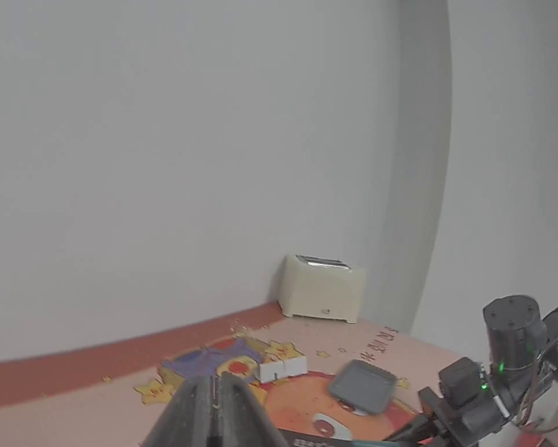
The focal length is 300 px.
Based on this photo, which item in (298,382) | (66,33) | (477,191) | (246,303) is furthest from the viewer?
(477,191)

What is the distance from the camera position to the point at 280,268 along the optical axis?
0.873m

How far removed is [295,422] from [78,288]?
1.300 ft

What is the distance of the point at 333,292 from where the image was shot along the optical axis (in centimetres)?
81.4

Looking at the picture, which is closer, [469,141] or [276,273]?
[276,273]

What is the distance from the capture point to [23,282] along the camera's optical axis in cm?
33.7

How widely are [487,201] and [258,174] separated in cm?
106.3

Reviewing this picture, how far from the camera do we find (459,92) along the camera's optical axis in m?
1.246

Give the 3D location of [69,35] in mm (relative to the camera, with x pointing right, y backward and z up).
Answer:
(-293, -329, 285)

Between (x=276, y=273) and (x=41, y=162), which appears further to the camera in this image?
(x=276, y=273)

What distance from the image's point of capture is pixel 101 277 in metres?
0.449

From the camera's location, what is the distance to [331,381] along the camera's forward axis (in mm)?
496

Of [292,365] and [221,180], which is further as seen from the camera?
[221,180]

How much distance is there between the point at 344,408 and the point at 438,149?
1.274 meters

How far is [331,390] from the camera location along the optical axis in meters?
0.470

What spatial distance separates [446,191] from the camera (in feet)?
4.291

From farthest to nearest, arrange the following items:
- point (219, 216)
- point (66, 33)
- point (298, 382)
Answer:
point (219, 216) > point (298, 382) > point (66, 33)

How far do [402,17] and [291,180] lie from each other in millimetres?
1265

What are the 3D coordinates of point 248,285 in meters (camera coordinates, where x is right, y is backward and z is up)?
(-0.075, -0.776, -0.161)

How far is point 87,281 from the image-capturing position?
0.428 m

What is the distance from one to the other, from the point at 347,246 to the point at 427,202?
0.490m

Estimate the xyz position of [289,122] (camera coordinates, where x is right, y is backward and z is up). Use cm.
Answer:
(3.3, -78.2, 26.4)
